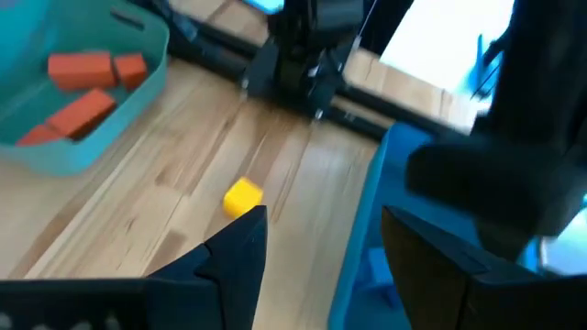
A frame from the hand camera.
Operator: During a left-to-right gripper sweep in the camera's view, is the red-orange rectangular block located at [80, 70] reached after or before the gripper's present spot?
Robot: before
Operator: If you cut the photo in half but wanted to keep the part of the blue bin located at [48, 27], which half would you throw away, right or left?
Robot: right
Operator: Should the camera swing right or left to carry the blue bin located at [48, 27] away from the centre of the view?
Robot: right
